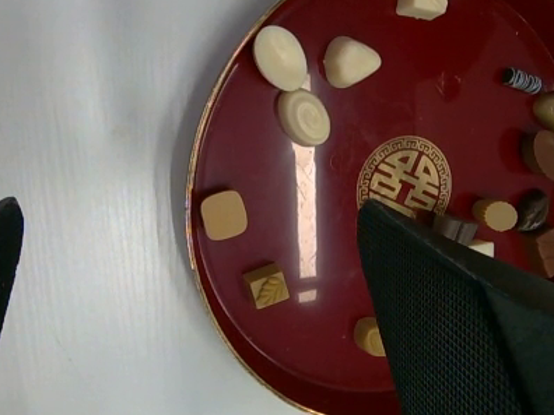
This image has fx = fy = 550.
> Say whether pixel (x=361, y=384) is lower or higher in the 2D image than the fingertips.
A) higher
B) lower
B
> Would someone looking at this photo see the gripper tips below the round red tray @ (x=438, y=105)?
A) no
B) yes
B
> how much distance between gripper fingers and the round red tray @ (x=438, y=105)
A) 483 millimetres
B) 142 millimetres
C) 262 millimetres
C
